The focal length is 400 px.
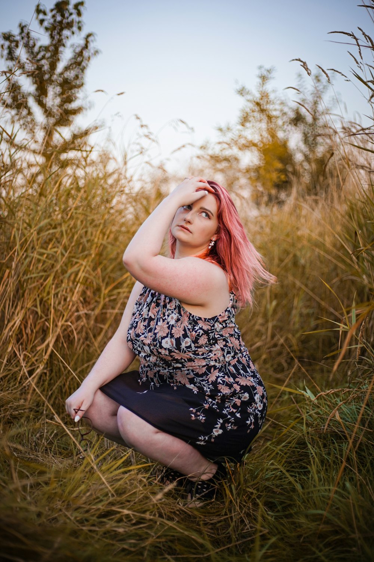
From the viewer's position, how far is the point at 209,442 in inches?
58.5

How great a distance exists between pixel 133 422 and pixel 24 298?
992 millimetres

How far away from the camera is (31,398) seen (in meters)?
2.02

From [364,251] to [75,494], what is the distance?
4.77 ft

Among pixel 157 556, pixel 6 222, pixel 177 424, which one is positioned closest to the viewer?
pixel 157 556

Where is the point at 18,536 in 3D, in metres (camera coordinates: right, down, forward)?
(-0.37, 0.56, 0.88)

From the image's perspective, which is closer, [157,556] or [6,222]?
[157,556]

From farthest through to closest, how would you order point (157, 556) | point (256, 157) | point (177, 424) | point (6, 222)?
point (256, 157), point (6, 222), point (177, 424), point (157, 556)

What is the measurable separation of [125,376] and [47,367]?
26.3 inches

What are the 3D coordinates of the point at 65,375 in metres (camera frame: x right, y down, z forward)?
(-0.66, 0.51, 2.14)

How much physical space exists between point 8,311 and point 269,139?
4607 mm

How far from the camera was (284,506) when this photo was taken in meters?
1.48

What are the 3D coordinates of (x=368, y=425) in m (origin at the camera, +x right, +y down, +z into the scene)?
(0.73, 0.58, 1.59)

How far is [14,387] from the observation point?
2.00m

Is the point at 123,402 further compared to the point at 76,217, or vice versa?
the point at 76,217

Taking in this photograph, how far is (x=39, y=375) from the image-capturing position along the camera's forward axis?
2068mm

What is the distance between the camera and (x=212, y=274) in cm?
155

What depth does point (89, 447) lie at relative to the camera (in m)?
1.77

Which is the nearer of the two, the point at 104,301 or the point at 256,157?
the point at 104,301

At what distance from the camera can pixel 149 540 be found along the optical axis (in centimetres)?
108

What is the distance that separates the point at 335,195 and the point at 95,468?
2364 mm

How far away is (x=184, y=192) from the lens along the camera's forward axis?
1594 mm

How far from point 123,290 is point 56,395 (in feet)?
2.59
